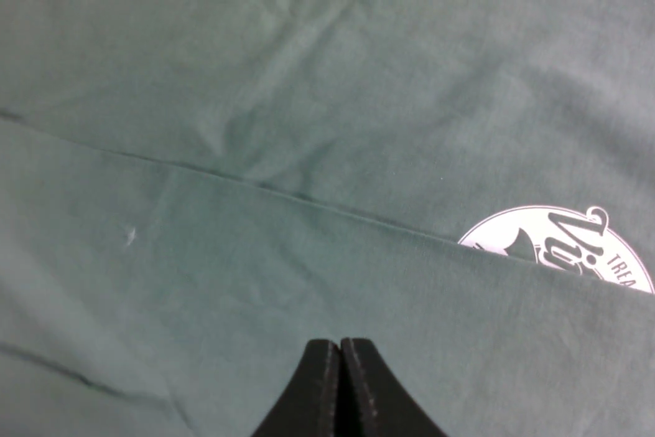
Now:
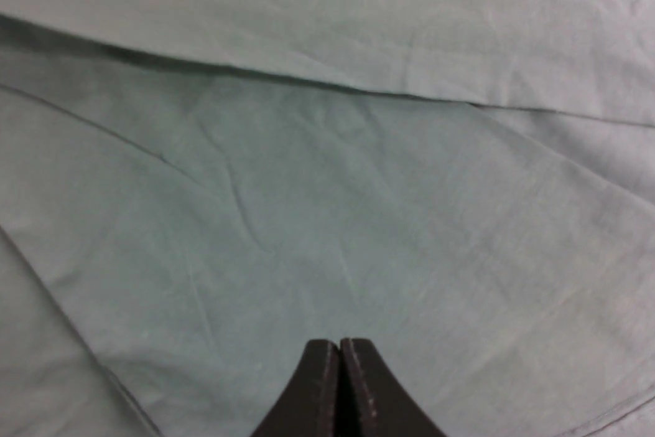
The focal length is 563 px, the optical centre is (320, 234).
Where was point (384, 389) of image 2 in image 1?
on the gripper
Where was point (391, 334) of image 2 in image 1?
[396, 331]
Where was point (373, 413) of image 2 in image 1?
on the gripper
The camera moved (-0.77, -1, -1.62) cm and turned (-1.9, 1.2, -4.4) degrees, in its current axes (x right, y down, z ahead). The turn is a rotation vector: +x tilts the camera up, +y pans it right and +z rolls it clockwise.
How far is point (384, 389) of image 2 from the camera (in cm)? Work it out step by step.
Match in image 1: it moves with the camera, so can't triangulate
Estimated depth ≈ 9.2 cm
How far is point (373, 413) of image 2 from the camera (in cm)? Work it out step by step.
Match in image 1: it moves with the camera, so can't triangulate
Estimated depth ≈ 8.5 cm
